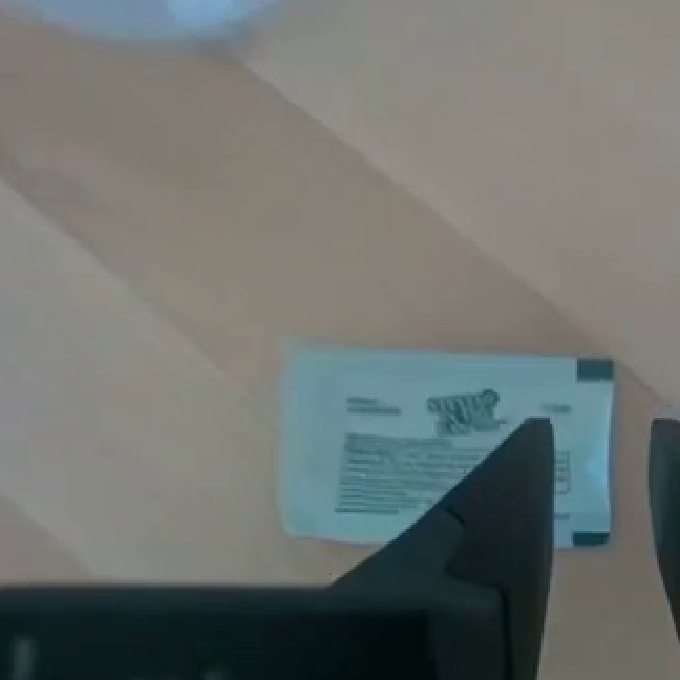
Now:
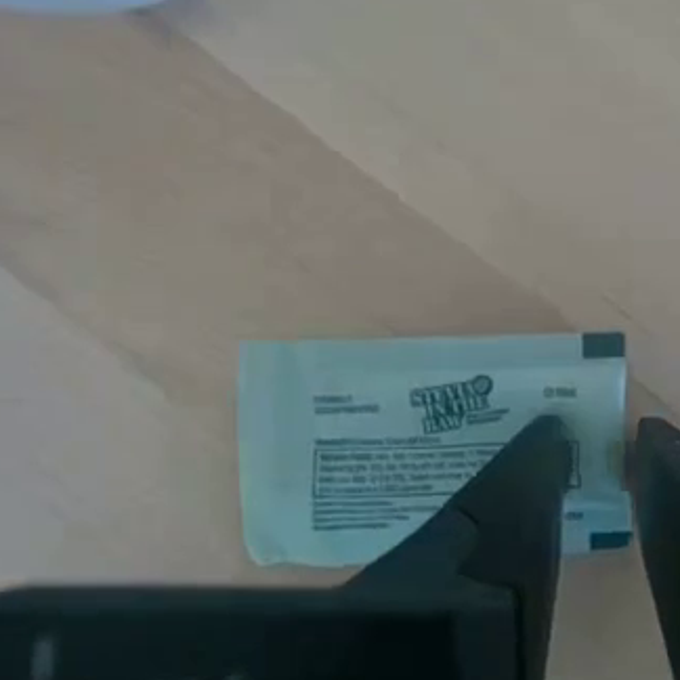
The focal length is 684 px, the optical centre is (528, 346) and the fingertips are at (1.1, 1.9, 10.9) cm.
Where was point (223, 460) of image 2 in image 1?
[269, 445]
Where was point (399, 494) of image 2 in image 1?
[412, 487]
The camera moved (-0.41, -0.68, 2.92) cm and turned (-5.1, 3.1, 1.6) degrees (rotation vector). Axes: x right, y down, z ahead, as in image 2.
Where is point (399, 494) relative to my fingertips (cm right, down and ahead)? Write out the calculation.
Match in image 1: (412, 487)
Lens distortion: small
Without the rotation = (412, 487) rotated by (5.1, -3.1, -1.6) degrees = (379, 429)
Shift in y = 429 - 494 = -65 px
Pixels from centre = 429 - 346 = 83 px
Depth = (focal length * move down - pixels from centre * move ahead) / shift = (684 * (-0.68) - 83 * 2.92) / (-65) = (-465.12 - 242.36) / (-65) = -707.48 / (-65) = 10.9 cm
Right of the camera = (x - centre x) * depth / focal length = (399 - 528) * 10.9 / 684 = -2.1 cm
Down from the camera = (y - centre y) * depth / focal length = (494 - 346) * 10.9 / 684 = 2.4 cm
From the fingertips = (right, down, depth) - fingertips = (-2.1, 2.4, 10.9) - (1.1, 1.9, 10.9) = (-3.2, 0.5, 0.0) cm
Between the fingers? maybe
